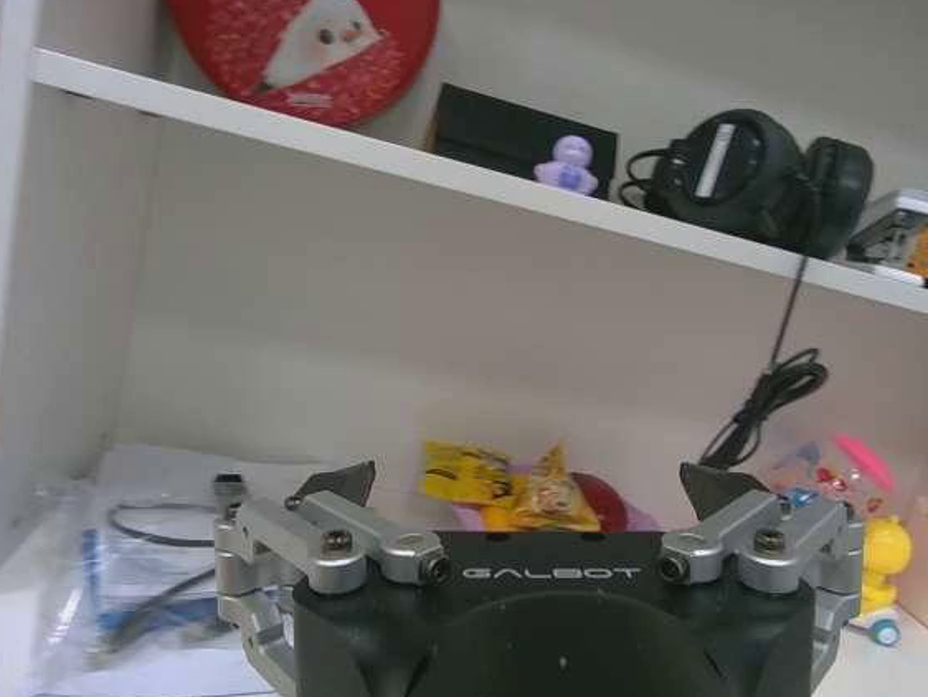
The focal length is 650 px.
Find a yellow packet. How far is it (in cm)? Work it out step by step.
Pixel: (463, 474)
Endpoints: (425, 469), (510, 480)
Size in pixels = √((510 - 425)² + (480 - 469)²) = 86 px
Actual size ≈ 8.2 cm
Depth = focal length × actual size / size in pixels = 650 × 8.2 / 86 = 62.0 cm
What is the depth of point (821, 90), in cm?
69.7
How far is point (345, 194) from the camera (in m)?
0.63
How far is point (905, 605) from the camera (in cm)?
72.9
